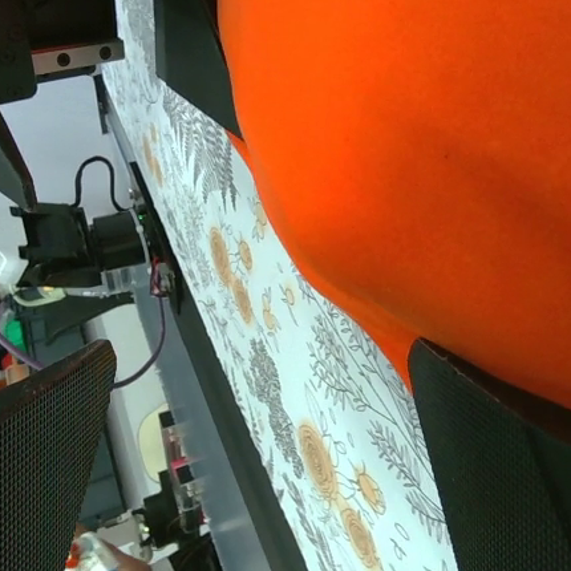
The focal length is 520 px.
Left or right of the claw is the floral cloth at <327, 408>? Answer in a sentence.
To reach the floral cloth at <327, 408>, the hand has to go right.
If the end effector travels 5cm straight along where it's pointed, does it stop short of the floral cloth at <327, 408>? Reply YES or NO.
NO.
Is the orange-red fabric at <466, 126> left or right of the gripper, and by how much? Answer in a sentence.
The arm's lateral step to align the jaws with the orange-red fabric at <466, 126> is 3.8cm right.
